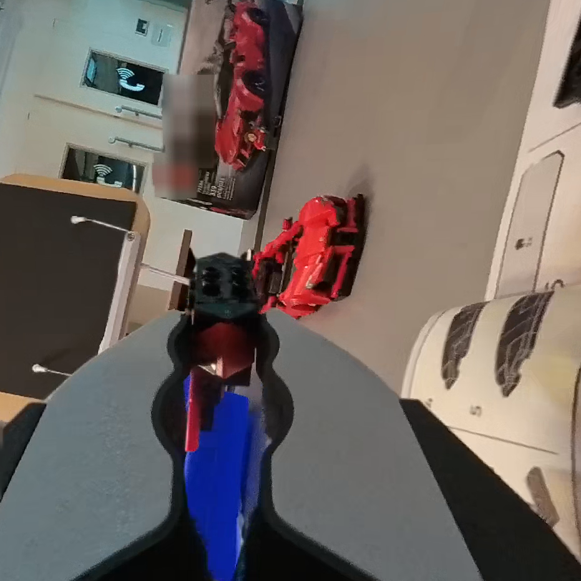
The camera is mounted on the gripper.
<question>How far off is the small brick assembly at x=221, y=302 from whoever took this picture? Reply in plain English.</question>
<answer>Measured from the camera, the small brick assembly at x=221, y=302 is 0.125 meters away.</answer>
<question>Find the depth of point x=392, y=284. Reply in plain English.</question>
<answer>Relative to the camera, point x=392, y=284 sits at a depth of 0.251 meters.</answer>
<question>Say which is nearer to the lens: point x=372, y=47 or point x=482, y=535. Reply in plain English.</question>
<answer>For point x=372, y=47 versus point x=482, y=535, closer to the camera is point x=482, y=535.</answer>
<question>When you look at this picture and think about how far things are from the camera, which would you say is nearer, point x=226, y=256 or point x=274, y=462? Reply in plain English.</question>
<answer>Point x=226, y=256 and point x=274, y=462 differ in depth, and the closer of them is point x=274, y=462.</answer>
<question>Which of the two, point x=5, y=65 or point x=434, y=87, is further from the camera? Reply in plain English.</question>
<answer>Between point x=5, y=65 and point x=434, y=87, the more distant from the lens is point x=5, y=65.</answer>
<question>how far the small brick assembly at x=221, y=302 from point x=434, y=87
Reply in plain English.</question>
<answer>The segment joining the small brick assembly at x=221, y=302 and point x=434, y=87 has a length of 0.191 meters.</answer>
